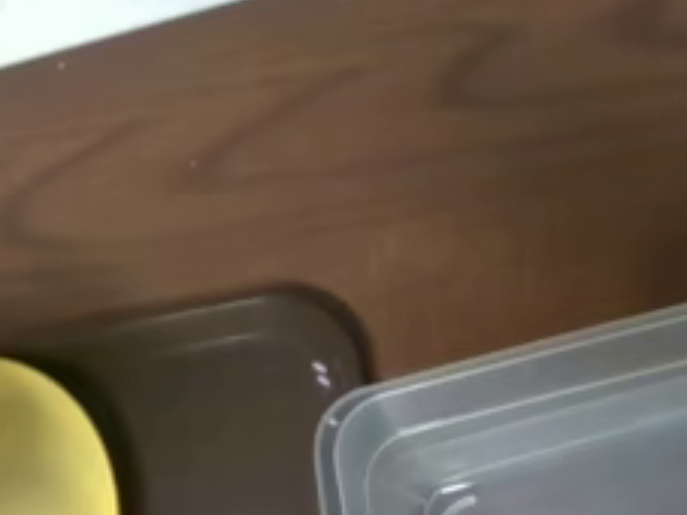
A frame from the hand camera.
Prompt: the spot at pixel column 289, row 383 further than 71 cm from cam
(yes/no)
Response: No.

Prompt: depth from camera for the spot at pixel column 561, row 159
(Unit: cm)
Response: 45.4 cm.

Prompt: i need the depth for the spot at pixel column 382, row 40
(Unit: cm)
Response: 51.1 cm.

